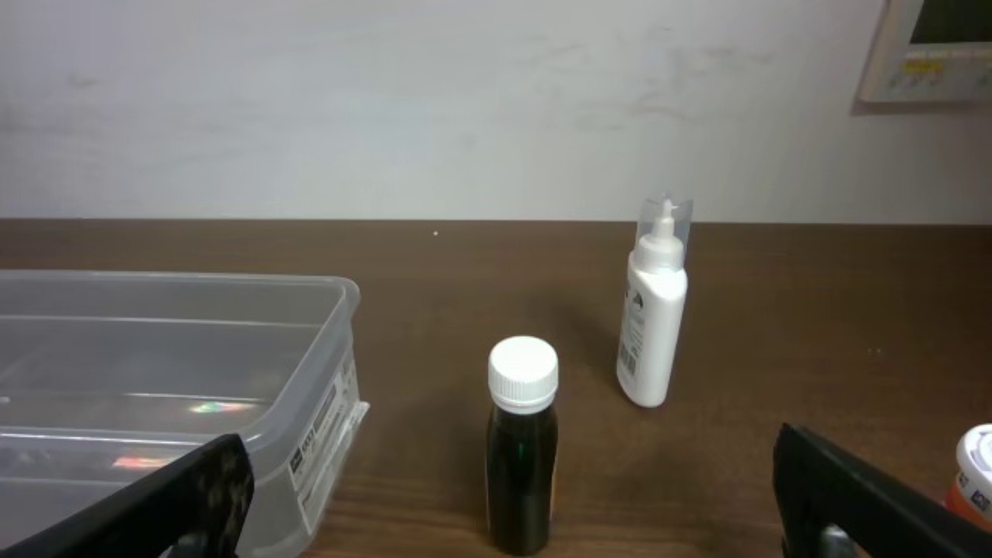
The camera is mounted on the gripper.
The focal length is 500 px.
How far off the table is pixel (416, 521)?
0.0 centimetres
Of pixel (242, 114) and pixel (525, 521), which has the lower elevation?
pixel (525, 521)
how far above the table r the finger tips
17.1 centimetres
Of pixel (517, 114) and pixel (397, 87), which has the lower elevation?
pixel (517, 114)
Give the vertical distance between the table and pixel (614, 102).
13.9 centimetres
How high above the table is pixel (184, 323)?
6.5 centimetres
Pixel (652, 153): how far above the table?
8.4 centimetres
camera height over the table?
24.8 centimetres
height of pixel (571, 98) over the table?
14.4 centimetres
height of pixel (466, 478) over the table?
0.0 centimetres
